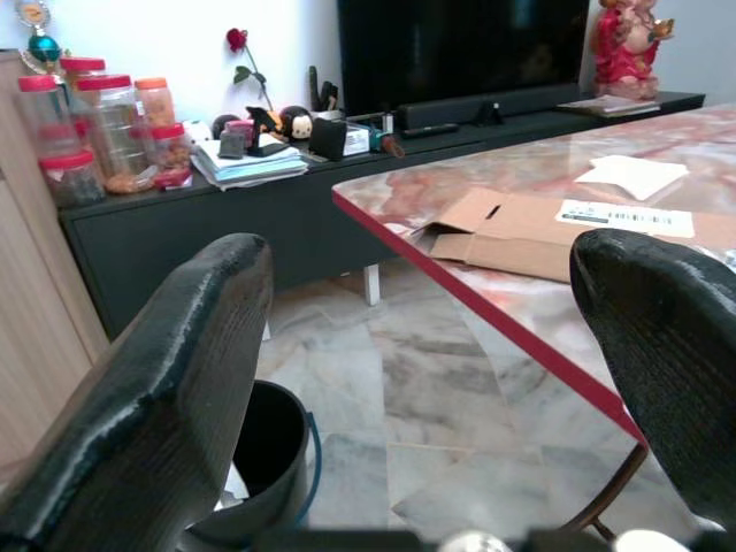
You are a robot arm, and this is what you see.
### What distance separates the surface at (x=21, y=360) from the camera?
93.6 cm

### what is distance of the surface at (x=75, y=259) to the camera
104.8 cm

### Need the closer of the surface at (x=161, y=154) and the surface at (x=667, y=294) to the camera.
The surface at (x=667, y=294)

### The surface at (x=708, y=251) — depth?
33.0 cm

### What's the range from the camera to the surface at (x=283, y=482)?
73.2 cm

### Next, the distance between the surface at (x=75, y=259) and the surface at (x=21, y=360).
23.7 cm

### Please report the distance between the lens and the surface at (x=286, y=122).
144.5 cm

